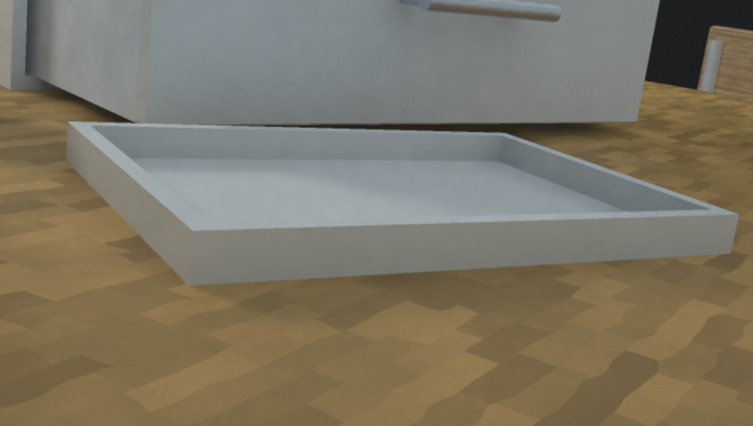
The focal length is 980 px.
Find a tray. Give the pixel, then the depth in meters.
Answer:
[376, 189], 0.435 meters

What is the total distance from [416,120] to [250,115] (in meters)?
0.116

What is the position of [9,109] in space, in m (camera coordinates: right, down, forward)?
(-0.197, -0.055, 0.526)

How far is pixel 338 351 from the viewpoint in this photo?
0.260 meters

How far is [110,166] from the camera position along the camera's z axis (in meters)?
0.367

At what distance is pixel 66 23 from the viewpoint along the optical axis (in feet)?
1.807

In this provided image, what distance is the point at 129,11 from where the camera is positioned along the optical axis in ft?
1.598

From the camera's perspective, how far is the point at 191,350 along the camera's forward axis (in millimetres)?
249

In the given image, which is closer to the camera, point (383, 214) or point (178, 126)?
point (383, 214)

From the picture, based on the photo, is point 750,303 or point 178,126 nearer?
point 750,303

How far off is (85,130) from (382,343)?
0.658ft

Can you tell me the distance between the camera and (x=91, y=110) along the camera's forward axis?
553 mm

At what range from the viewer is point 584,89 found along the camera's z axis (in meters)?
0.674

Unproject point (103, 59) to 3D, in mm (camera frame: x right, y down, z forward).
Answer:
(-143, -80, 515)

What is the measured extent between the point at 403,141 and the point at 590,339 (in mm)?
230

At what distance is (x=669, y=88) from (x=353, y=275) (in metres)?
0.897

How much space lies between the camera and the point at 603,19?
66.6cm
